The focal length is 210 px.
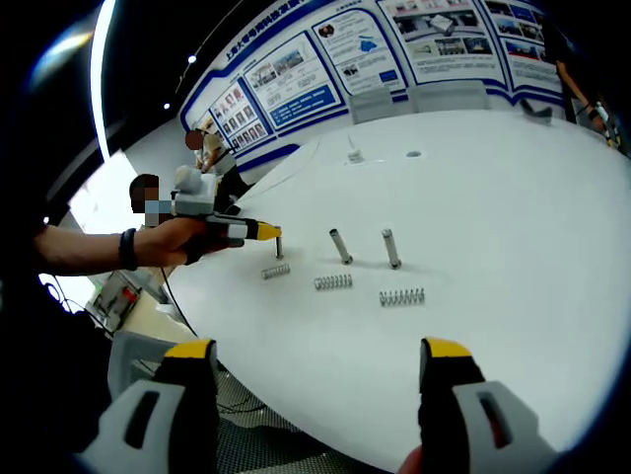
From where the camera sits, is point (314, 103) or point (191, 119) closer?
point (314, 103)

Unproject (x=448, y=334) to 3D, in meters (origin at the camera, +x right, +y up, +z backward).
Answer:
(0.129, -0.090, -0.166)

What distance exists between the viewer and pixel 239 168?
3638mm

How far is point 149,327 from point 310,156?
9.160ft

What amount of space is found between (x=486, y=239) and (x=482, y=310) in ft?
0.354

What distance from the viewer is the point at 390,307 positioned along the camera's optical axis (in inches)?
8.68

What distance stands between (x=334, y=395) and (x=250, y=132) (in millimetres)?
3477

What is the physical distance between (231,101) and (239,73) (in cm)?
53.5

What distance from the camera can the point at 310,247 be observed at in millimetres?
370

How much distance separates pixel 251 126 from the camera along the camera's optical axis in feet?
8.962

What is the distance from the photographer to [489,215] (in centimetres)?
23.5

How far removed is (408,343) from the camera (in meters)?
0.180

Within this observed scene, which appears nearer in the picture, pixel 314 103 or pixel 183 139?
pixel 314 103

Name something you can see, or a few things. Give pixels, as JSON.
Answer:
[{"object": "white table", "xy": [514, 197]}]

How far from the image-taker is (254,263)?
1.357ft

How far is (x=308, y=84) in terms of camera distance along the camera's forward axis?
1895mm

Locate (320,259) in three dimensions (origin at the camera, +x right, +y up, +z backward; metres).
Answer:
(0.003, -0.024, -0.335)

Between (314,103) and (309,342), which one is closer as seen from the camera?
(309,342)
